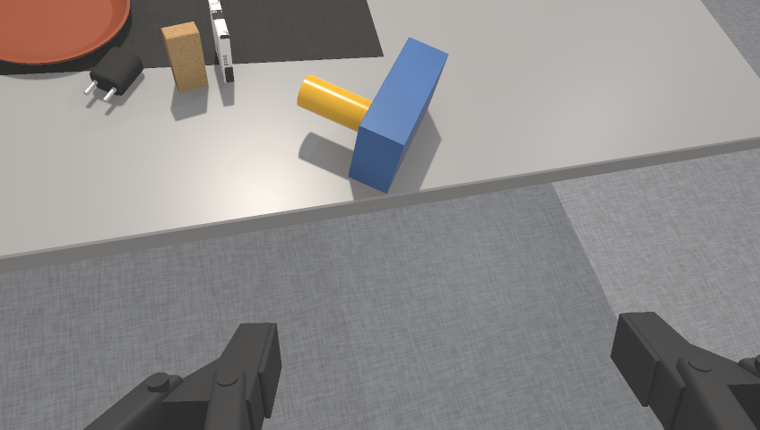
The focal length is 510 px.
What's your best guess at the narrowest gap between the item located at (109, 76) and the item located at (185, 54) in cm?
3.0
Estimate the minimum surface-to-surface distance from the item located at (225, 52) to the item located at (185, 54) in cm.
1.6
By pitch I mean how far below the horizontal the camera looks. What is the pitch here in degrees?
60
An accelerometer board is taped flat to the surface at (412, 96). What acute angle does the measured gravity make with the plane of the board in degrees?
90
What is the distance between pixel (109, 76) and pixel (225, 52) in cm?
10.7
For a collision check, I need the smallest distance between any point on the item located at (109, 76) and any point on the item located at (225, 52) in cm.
7.2
